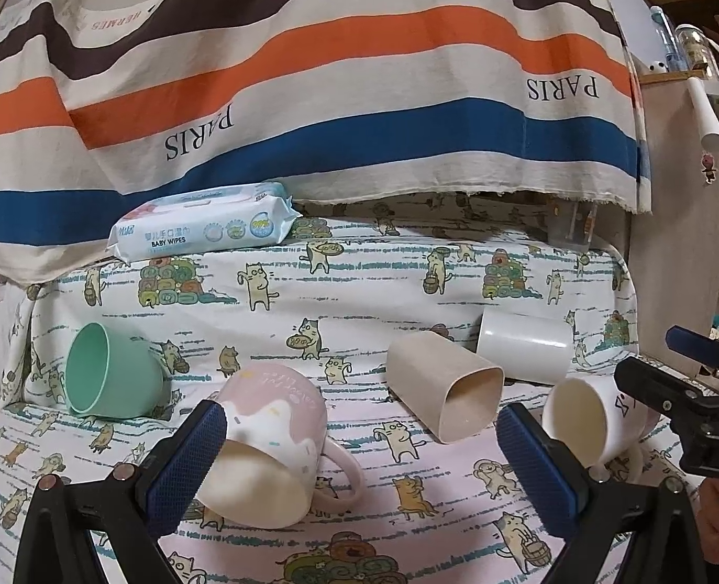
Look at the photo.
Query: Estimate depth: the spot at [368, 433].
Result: 26.2 cm
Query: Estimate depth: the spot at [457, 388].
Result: 30.6 cm
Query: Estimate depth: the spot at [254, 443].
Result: 14.1 cm
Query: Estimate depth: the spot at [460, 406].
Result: 29.7 cm
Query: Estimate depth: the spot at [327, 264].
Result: 33.3 cm
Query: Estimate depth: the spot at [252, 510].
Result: 15.5 cm
